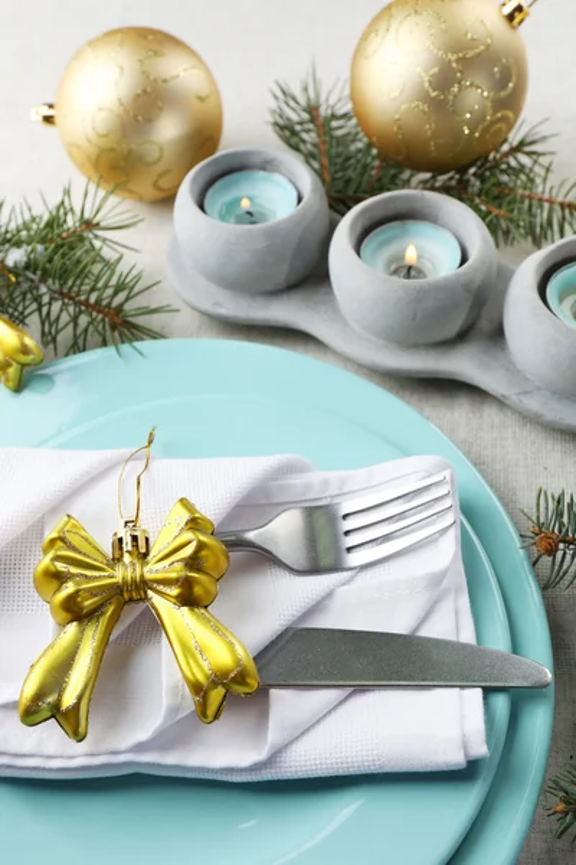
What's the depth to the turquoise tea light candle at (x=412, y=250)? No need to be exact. roughly 24 inches
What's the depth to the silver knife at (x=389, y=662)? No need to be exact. roughly 20 inches
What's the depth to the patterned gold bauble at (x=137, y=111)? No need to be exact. roughly 26 inches
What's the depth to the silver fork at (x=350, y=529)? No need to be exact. roughly 21 inches
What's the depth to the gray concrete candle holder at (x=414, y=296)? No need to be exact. roughly 23 inches
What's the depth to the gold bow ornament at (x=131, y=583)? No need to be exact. roughly 20 inches
